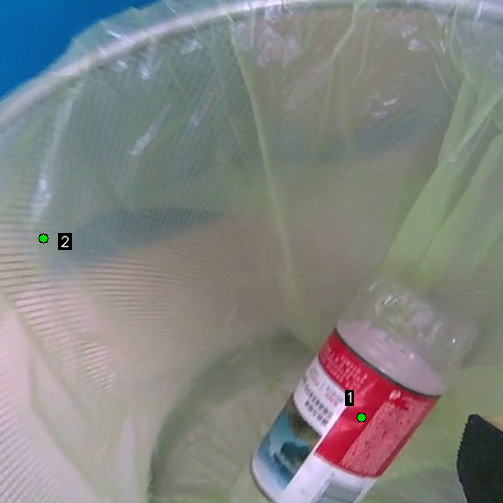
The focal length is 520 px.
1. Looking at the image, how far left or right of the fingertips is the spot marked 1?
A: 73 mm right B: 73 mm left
A
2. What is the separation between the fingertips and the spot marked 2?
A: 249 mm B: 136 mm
B
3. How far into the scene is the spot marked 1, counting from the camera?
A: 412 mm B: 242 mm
B
